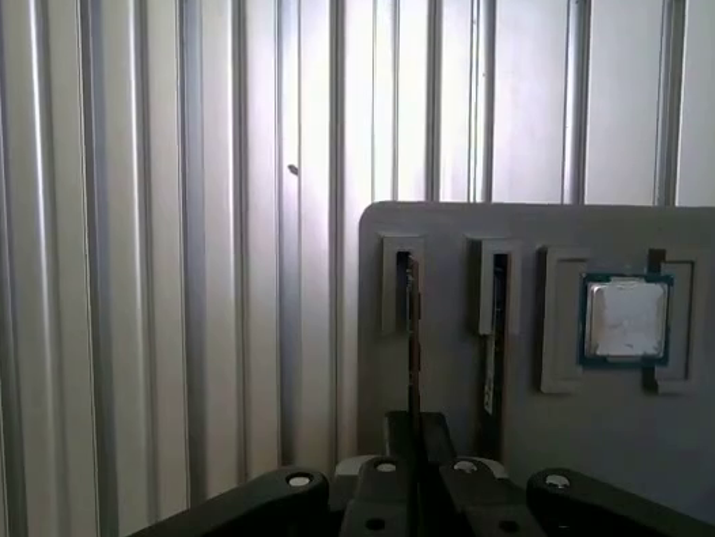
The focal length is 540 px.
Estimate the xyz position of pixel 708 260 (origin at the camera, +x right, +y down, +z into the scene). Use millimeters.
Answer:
(140, -3, 208)

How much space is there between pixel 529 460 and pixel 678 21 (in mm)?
193

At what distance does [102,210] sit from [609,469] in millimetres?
240

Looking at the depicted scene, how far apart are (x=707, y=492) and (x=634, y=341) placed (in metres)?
0.081

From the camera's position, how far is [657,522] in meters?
0.093

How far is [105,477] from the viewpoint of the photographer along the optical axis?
0.232 metres

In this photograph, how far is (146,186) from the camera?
0.740 ft

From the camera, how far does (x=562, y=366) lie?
0.210m

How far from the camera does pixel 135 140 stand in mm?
224

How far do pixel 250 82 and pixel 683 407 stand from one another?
225mm

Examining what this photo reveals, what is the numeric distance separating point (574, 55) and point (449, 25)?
0.174 feet

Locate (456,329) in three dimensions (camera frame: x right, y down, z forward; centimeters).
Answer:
(4.0, 2.5, 21.8)

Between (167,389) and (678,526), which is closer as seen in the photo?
(678,526)

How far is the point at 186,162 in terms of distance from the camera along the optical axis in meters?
0.225

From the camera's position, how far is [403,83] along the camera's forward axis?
0.725 feet

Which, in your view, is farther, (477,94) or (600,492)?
(477,94)

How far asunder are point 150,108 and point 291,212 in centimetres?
7.1

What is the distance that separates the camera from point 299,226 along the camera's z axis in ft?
0.737

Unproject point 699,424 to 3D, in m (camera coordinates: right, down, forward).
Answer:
(0.145, 0.066, 0.219)

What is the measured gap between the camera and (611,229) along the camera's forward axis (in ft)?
0.703
